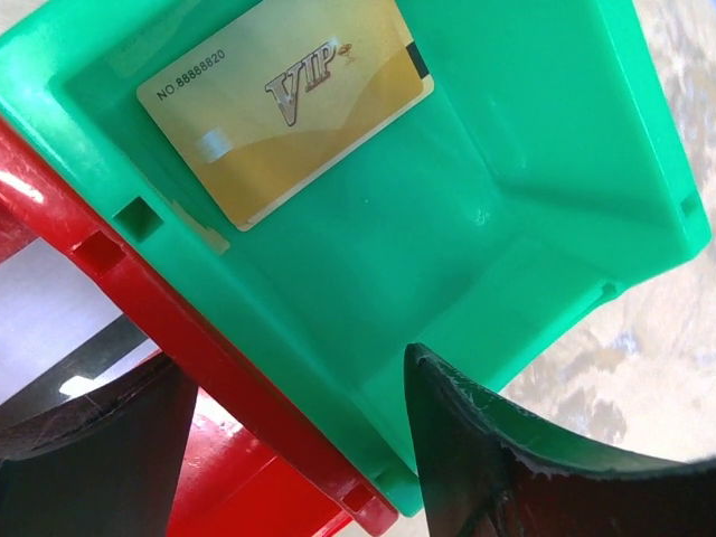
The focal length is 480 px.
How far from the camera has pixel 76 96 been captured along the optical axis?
8.6 centimetres

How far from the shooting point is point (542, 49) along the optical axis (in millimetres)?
134

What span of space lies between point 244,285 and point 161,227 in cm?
2.2

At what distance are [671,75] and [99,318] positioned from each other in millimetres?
262

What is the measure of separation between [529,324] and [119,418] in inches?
5.28

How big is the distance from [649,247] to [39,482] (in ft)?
0.533

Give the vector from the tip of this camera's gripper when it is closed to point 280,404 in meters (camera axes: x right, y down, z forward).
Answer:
(0.000, 0.004, -0.039)

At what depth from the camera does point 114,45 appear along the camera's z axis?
85mm

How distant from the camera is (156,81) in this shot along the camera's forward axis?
136mm

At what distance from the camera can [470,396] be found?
0.324ft

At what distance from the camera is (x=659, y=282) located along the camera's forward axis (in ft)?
0.866

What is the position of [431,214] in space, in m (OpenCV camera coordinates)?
(0.028, -0.021, 0.192)

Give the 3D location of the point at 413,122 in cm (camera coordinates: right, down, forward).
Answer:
(2.0, -5.4, 18.0)

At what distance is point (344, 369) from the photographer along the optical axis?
191 millimetres

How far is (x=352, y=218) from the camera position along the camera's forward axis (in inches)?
7.12

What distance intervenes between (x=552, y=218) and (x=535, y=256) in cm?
1.7

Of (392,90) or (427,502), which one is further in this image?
(392,90)

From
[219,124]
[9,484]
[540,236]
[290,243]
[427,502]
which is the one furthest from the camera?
[540,236]

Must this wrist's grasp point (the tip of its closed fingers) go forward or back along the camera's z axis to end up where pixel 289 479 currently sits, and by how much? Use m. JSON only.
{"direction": "forward", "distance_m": 0.035}

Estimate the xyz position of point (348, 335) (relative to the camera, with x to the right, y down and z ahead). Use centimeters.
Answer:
(-0.4, 2.6, 18.9)

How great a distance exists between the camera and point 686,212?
13.9 cm

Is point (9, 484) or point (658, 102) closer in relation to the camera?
point (9, 484)

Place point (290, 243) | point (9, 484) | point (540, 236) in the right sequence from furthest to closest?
point (540, 236)
point (290, 243)
point (9, 484)

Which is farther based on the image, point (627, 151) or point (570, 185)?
point (570, 185)

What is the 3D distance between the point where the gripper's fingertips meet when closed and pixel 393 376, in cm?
5.7

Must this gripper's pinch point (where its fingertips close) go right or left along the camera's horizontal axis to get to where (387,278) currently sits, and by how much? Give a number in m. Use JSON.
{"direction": "right", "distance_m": 0.029}
